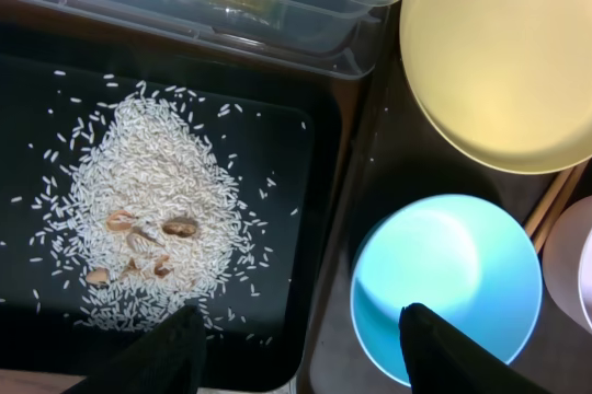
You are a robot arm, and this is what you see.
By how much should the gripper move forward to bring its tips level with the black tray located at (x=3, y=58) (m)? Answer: 0.165 m
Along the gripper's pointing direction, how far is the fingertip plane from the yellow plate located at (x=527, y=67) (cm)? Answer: 20.0 cm
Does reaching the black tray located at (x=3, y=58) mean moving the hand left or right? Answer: Left
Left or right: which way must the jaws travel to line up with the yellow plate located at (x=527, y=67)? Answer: Right
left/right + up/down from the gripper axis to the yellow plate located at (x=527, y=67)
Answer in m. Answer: Right 0.165 m, up 0.045 m
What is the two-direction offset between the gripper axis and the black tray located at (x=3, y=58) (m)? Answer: Left 0.185 m, up 0.054 m
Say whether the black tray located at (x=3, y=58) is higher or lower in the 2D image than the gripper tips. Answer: Higher
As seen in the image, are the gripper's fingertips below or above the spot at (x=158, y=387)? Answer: Above
